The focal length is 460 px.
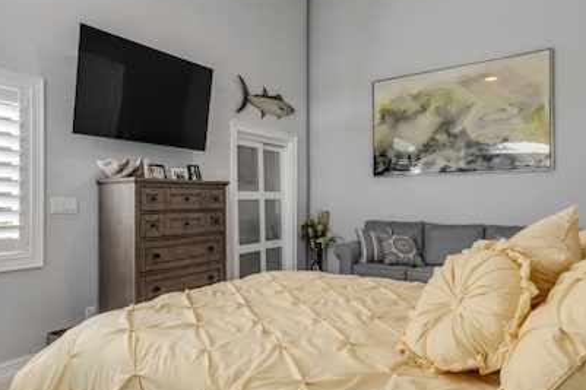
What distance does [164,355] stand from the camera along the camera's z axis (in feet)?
4.30

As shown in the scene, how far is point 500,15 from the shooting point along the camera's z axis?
457 cm

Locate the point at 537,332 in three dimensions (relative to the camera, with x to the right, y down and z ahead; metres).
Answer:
(0.52, 0.30, 1.09)

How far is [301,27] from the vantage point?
18.2 ft

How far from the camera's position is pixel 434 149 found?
482 cm

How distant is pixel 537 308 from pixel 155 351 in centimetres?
102

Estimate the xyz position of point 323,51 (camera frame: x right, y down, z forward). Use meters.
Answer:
(0.34, -1.68, 5.55)

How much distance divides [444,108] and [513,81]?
1.97 ft

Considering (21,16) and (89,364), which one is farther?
(21,16)

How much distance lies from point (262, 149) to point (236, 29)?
4.20 feet

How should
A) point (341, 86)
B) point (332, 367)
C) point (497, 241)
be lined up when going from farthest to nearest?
point (341, 86) > point (497, 241) > point (332, 367)

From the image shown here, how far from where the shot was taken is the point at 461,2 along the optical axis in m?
4.75

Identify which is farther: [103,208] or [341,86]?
[341,86]

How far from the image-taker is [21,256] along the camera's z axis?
2895 millimetres

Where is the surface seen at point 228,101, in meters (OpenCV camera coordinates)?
(-0.65, -0.93, 4.56)

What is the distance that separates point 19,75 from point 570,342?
322cm

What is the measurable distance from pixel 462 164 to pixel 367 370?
3.77 meters

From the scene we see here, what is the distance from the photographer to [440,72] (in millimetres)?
4817

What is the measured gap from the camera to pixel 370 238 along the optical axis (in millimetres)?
4557

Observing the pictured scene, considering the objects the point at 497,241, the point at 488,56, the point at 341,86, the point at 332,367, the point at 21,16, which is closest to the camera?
the point at 332,367

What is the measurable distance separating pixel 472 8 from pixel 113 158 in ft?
11.9

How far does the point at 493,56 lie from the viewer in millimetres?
4582

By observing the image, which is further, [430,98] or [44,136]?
[430,98]
